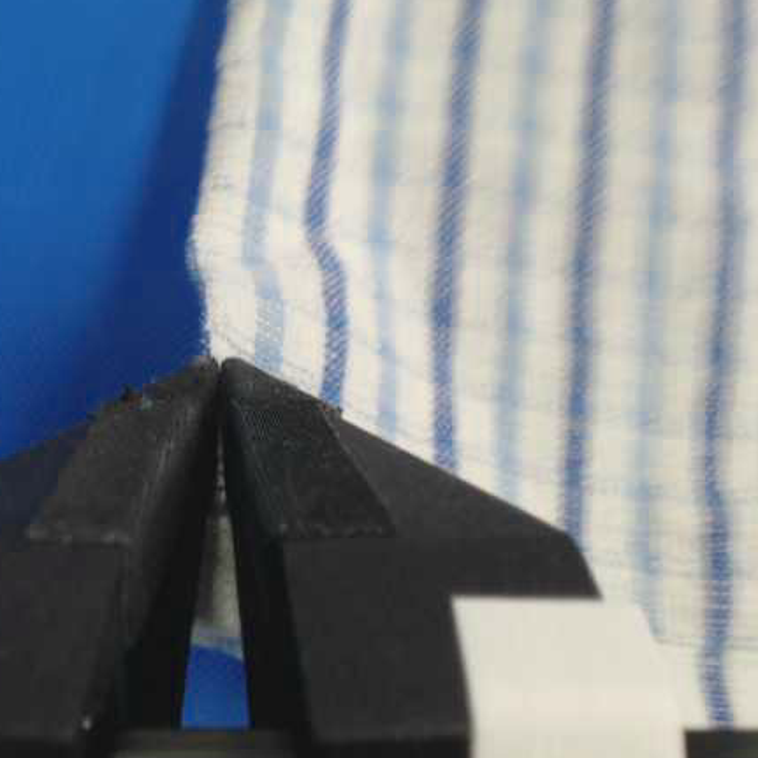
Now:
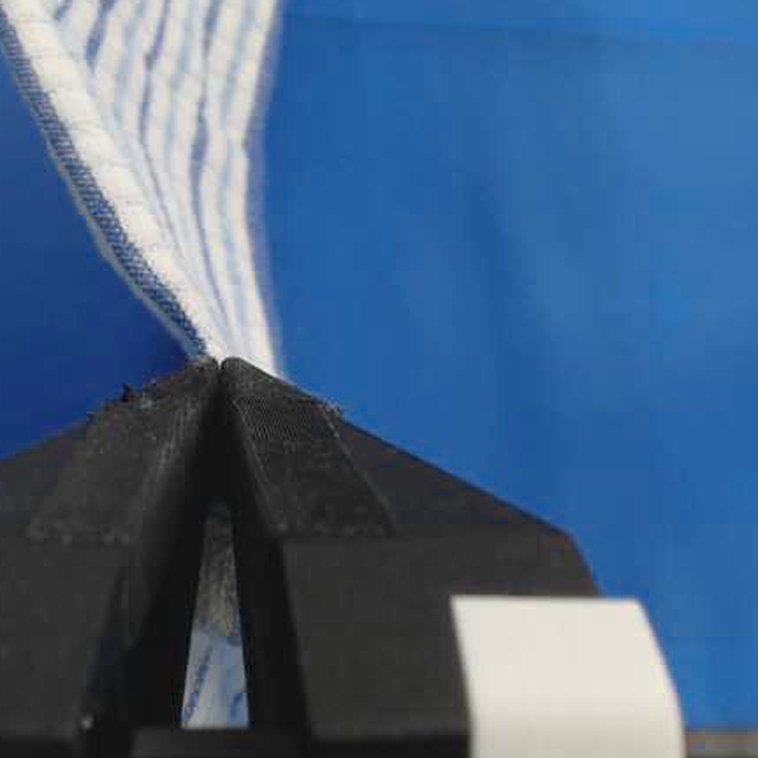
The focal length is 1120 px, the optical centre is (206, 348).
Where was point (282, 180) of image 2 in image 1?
out of view
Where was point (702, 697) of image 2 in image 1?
out of view
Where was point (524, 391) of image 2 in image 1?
out of view
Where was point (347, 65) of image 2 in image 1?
out of view
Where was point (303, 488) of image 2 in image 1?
on the gripper
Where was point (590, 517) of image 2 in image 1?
out of view
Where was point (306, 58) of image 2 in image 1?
out of view
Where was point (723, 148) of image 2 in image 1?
out of view
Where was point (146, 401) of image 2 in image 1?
on the gripper
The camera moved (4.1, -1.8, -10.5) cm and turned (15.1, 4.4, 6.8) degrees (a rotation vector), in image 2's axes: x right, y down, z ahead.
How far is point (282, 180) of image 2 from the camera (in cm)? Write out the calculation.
Same point in image 1: out of view, so can't triangulate
Depth ~ 37.7 cm
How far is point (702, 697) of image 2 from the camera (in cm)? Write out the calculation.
Same point in image 1: out of view, so can't triangulate
Depth ~ 30.7 cm
